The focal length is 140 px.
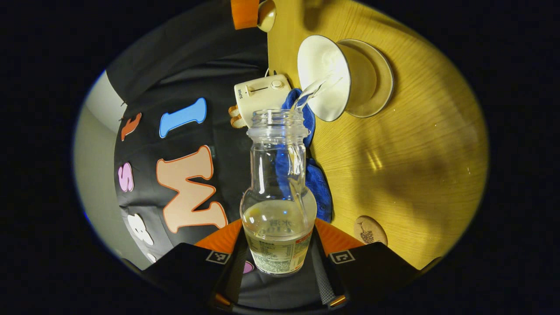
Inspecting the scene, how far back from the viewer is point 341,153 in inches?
7.96

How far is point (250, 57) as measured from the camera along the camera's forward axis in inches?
16.24

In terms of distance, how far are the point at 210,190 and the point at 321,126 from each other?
0.476 metres

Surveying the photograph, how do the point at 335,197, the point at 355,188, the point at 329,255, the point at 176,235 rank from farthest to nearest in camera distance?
the point at 176,235 > the point at 335,197 > the point at 355,188 > the point at 329,255

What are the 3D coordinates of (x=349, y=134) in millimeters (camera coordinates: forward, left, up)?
(167, -93, 42)

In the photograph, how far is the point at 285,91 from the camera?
0.308 meters

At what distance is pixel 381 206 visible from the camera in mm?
131

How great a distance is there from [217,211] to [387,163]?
1.847 ft

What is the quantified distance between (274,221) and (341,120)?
167 mm

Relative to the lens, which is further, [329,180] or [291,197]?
[329,180]

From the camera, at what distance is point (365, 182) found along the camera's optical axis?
0.525ft

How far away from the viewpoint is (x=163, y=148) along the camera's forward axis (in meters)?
0.473

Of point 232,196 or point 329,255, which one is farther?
point 232,196

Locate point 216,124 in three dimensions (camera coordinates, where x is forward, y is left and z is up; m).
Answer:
(0.512, 0.257, 0.176)

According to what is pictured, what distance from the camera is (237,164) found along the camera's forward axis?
1.653ft

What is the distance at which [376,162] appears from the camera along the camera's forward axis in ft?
0.433

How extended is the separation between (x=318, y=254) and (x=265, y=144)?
9.2 centimetres

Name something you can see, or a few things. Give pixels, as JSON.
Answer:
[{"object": "round coaster", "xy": [370, 230]}, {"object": "clear water bottle", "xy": [280, 175]}, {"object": "open white teacup", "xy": [324, 79]}]
